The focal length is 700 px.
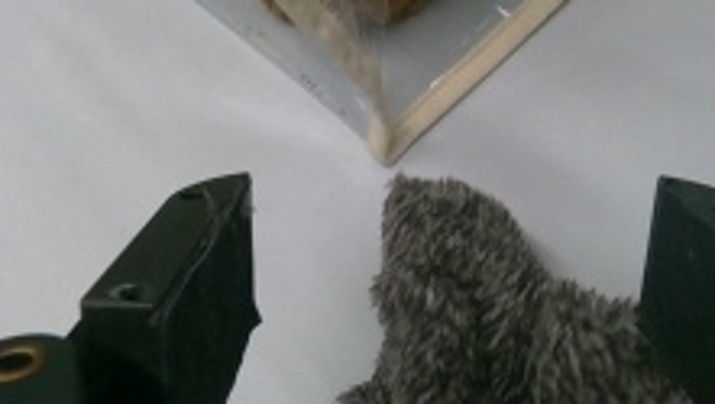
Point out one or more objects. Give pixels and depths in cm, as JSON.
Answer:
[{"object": "cloth", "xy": [506, 399], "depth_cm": 18.0}]

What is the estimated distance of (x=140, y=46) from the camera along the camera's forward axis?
0.303m

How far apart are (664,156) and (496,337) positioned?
0.090 metres

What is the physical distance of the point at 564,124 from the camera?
0.777ft

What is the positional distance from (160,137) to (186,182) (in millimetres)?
26

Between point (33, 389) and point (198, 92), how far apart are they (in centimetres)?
23.0

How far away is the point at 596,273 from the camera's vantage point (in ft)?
0.688

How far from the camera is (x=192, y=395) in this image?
7.7 centimetres

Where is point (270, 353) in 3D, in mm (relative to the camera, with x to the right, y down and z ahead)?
(-27, 47, 220)

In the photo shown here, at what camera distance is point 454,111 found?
0.250 meters

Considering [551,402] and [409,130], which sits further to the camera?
[409,130]

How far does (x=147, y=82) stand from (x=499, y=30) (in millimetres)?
145

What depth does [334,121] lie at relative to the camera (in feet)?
0.855

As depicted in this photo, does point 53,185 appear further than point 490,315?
Yes

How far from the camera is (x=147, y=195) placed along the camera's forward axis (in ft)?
0.858

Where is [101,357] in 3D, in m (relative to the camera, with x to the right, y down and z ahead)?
(-0.025, 0.015, 0.071)

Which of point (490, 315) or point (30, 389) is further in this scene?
point (490, 315)

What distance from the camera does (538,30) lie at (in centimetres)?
26.0
